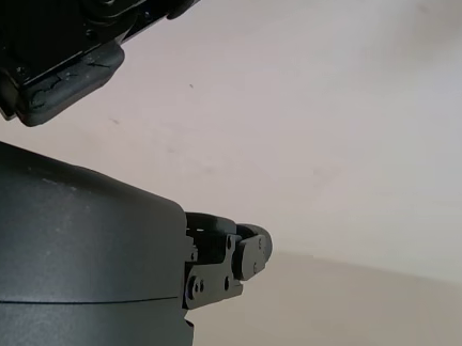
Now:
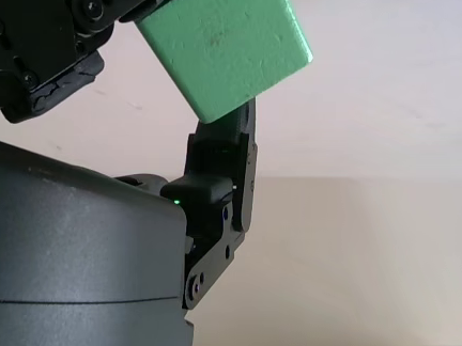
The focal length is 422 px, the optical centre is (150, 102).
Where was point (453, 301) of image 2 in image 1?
out of view
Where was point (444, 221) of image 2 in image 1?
out of view
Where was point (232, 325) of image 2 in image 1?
out of view
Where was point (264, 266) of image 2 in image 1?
out of view
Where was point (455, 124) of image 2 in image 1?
out of view
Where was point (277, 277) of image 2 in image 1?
out of view
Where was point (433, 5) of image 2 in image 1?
out of view
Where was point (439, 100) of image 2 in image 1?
out of view
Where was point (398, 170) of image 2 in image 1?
out of view
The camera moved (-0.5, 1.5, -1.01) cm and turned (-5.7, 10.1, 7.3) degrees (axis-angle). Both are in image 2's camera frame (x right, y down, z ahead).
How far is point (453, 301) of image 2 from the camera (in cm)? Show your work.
Same point in image 1: out of view, so can't triangulate
Estimated depth ≈ 64.5 cm
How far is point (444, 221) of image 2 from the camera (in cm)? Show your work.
Same point in image 1: out of view, so can't triangulate
Estimated depth ≈ 67.8 cm
